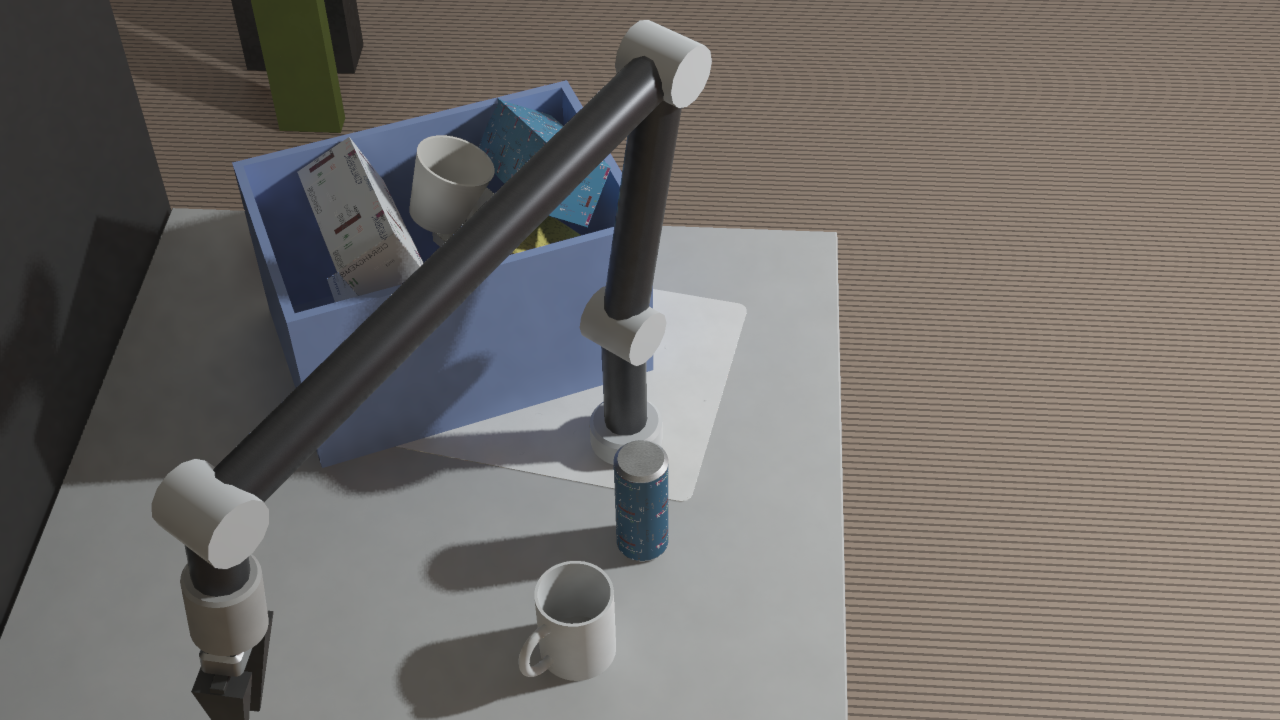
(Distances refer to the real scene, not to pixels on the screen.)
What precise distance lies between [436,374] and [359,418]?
0.093m

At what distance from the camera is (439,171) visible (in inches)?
69.66

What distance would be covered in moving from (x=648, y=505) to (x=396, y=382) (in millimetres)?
306

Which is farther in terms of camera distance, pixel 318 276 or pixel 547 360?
pixel 318 276

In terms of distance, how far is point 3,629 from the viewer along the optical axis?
5.246 feet

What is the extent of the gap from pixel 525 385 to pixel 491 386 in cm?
4.0

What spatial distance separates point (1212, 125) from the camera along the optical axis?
123.69 inches

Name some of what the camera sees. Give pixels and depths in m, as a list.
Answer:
- can (641, 500): 1.567 m
- cup (441, 195): 1.706 m

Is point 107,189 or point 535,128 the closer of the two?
point 535,128

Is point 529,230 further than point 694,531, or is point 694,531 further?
point 694,531

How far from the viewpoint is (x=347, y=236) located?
5.354 ft

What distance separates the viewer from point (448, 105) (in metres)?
3.216

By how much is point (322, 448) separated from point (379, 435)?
0.061 m

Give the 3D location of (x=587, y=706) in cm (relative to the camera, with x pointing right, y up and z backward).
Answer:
(-4.9, -32.6, -152.9)

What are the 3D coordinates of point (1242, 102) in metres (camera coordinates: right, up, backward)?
(1.182, 0.505, -3.189)

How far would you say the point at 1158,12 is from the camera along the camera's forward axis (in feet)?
11.156

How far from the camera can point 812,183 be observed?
9.972 feet

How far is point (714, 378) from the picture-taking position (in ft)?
5.948
